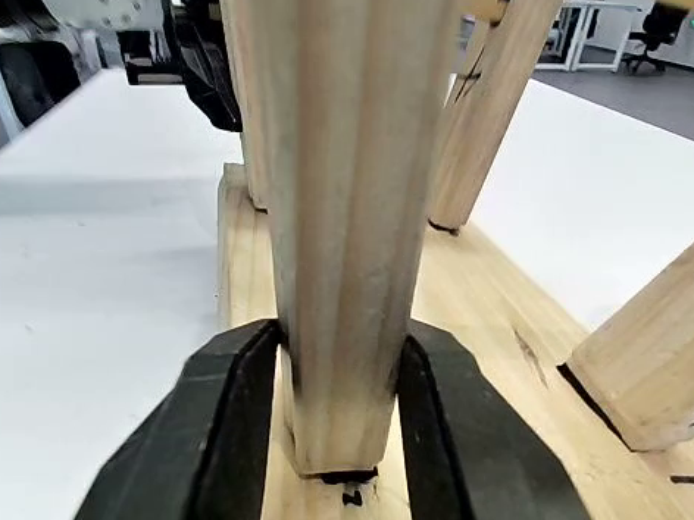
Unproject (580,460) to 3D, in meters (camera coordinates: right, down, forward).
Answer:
(0.065, 0.056, 0.123)

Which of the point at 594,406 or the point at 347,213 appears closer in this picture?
the point at 347,213

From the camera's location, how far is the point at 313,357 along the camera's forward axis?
0.087 metres

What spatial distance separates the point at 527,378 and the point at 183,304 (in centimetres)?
16.8

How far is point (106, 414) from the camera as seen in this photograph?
16.7cm

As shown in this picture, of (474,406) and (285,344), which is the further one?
(285,344)

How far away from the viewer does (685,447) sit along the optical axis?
131 mm

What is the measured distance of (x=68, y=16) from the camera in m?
0.297

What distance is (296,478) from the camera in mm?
111

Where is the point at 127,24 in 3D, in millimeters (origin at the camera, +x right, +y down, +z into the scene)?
(-143, -152, 301)

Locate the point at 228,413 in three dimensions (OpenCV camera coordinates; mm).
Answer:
(-18, 23, 64)

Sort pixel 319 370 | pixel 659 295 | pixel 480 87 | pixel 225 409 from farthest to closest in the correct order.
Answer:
pixel 480 87 → pixel 659 295 → pixel 319 370 → pixel 225 409

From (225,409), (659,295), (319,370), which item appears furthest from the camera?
(659,295)

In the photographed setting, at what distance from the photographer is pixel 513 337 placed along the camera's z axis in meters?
0.172

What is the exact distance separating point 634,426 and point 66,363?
0.217 m

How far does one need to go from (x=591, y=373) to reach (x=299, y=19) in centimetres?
13.9

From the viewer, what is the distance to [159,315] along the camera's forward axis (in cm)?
22.2

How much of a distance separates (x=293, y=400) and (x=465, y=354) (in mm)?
41

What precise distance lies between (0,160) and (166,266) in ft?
0.839

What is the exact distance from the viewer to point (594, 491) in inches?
4.50

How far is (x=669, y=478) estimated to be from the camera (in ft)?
0.396

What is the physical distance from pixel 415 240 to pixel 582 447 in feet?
0.312

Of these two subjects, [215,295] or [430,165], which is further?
[215,295]
